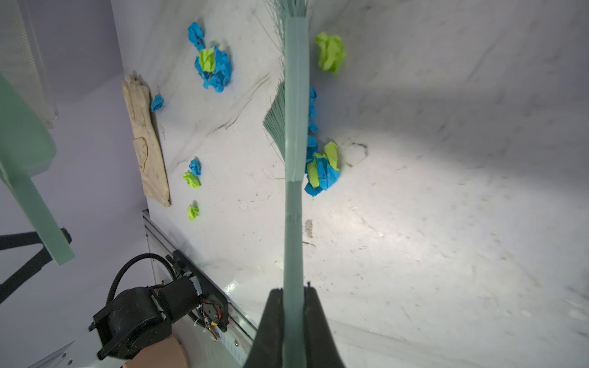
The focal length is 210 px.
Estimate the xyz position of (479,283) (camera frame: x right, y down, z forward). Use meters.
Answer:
(0.113, 0.057, 0.134)

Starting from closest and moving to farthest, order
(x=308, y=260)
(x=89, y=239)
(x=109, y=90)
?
(x=308, y=260)
(x=109, y=90)
(x=89, y=239)

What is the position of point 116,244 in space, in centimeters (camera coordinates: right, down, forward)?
(-49.7, 15.6, 58.6)

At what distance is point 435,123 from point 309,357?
13.2 cm

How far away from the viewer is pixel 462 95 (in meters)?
0.12

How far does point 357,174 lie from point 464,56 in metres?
0.09

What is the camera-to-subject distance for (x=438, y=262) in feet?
0.48

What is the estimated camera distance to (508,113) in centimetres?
10.9

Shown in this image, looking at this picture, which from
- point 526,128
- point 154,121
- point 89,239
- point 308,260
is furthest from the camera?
point 89,239

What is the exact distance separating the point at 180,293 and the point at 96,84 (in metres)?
0.48

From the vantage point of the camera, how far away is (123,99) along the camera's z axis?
0.51 meters

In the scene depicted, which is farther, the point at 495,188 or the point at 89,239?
the point at 89,239

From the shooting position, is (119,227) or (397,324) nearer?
(397,324)

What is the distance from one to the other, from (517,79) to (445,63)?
0.03 m

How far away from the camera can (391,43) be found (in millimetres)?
133

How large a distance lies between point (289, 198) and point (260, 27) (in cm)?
17.4

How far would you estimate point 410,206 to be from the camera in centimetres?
14.9

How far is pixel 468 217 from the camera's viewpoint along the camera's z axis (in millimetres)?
130

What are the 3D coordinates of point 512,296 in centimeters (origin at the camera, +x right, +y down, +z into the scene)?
(12.5, 6.0, 12.6)

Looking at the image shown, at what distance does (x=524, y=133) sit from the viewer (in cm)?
10.7

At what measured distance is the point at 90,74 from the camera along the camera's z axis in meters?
0.46

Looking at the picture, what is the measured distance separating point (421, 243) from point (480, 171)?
0.06m

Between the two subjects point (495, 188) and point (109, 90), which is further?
point (109, 90)
